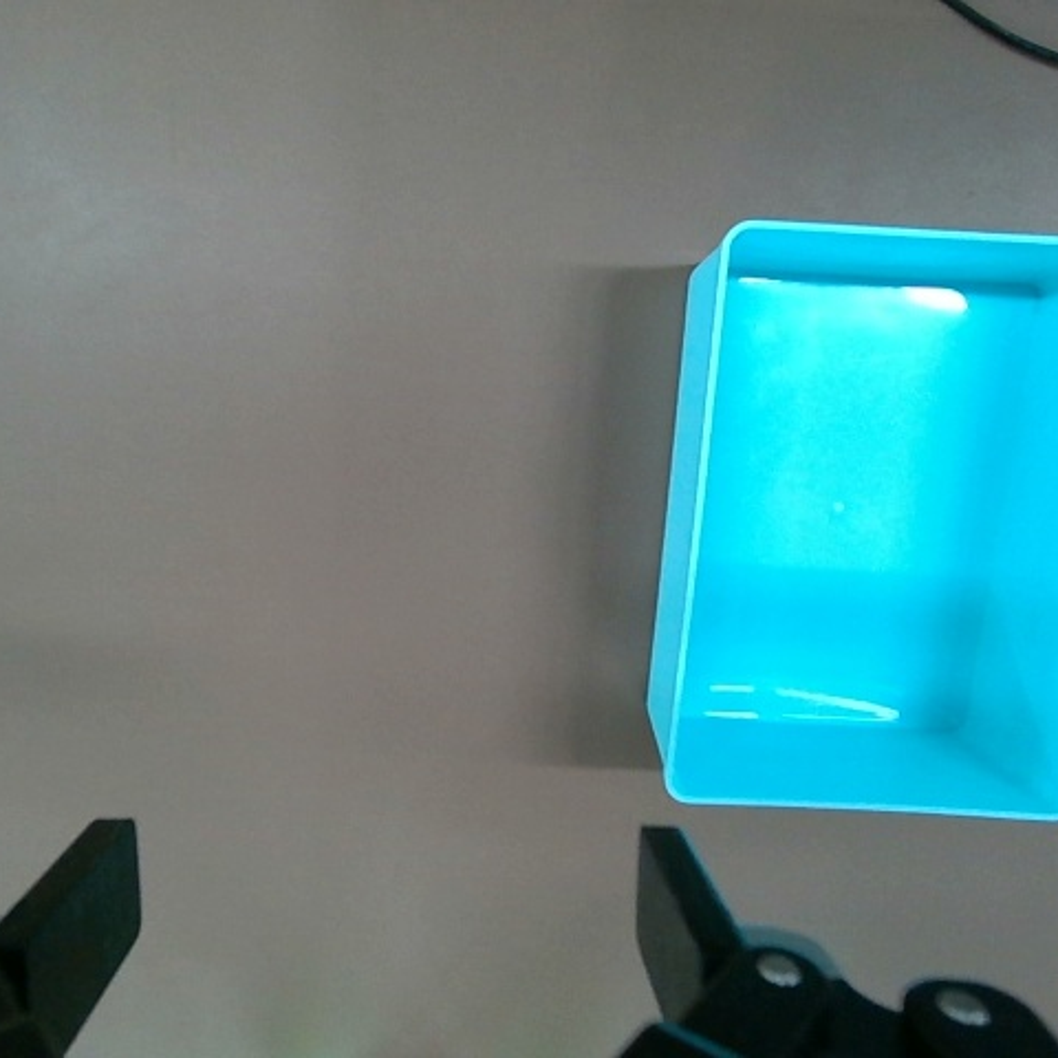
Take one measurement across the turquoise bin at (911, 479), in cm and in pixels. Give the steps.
Physical span ≈ 31.6 cm
Edges: (886, 808), (918, 229)
Apparent span = √((918 - 886)² + (808 - 229)²) = 580 px
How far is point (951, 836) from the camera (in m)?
0.59
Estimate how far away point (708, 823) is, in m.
0.60
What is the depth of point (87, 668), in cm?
58.5
